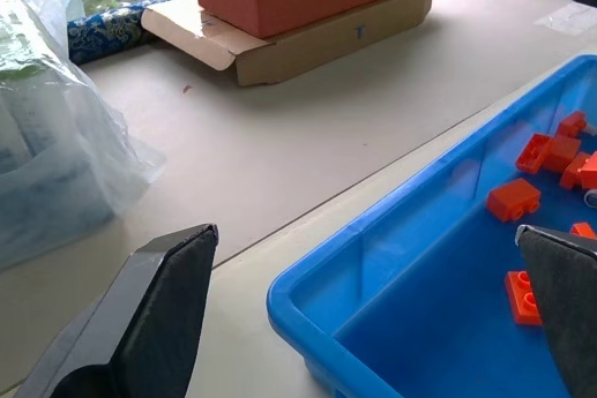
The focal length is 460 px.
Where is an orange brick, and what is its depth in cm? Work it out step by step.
Location: (520, 291)
Opposite edges: (514, 271), (529, 325)
Size in the image = √((529 − 514)² + (325 − 271)²) = 56 px
Physical size ≈ 3.1 cm
Distance = focal length × physical size / size in the image = 460 × 3.1 / 56 = 25.5 cm
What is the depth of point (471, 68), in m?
0.48
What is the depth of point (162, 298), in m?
0.07
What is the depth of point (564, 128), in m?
0.37
